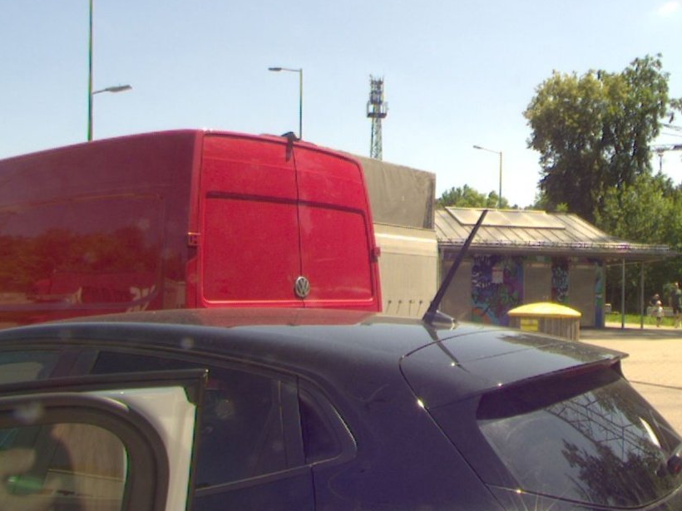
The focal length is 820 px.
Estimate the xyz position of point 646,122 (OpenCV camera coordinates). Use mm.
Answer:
(23746, -9949, 61406)

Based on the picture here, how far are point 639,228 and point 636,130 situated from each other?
56.1ft

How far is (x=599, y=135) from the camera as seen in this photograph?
68.1 m

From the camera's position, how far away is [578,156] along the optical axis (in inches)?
2500

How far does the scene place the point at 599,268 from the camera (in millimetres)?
29592

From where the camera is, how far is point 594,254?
28.0m

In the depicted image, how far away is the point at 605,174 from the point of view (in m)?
61.7

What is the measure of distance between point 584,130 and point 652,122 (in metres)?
5.59

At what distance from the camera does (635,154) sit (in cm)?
6210

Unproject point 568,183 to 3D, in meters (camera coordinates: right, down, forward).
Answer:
(18.21, -5.57, 63.71)

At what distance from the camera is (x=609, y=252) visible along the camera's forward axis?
2751cm

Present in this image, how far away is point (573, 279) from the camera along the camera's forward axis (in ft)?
96.8

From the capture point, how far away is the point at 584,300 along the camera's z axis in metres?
29.5

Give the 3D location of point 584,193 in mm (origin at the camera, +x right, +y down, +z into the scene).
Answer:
(19428, -4777, 63514)
